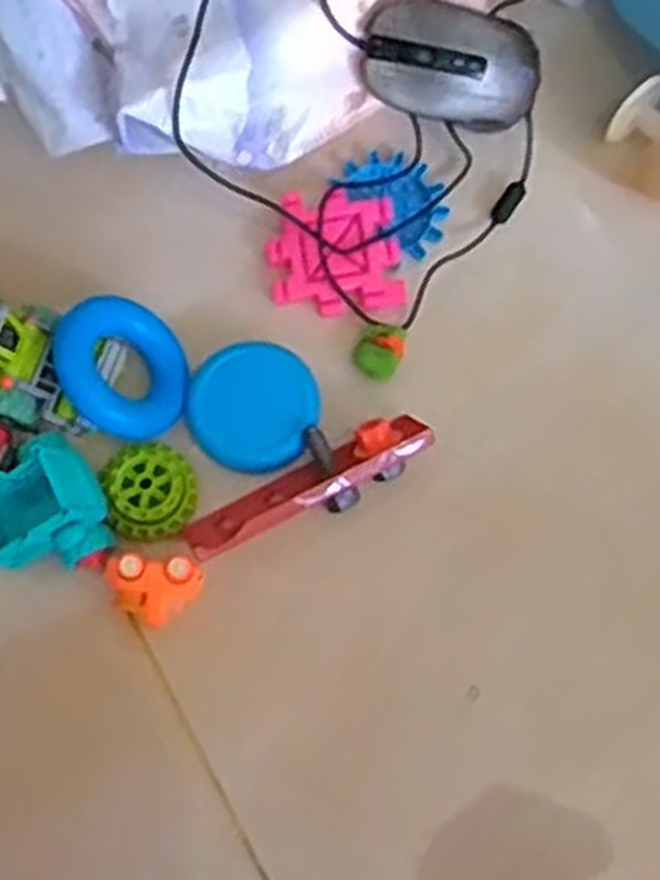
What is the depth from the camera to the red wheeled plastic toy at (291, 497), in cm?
59.2
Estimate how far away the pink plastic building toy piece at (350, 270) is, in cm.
63.0
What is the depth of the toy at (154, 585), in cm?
57.3
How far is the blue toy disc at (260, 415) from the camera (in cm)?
60.6
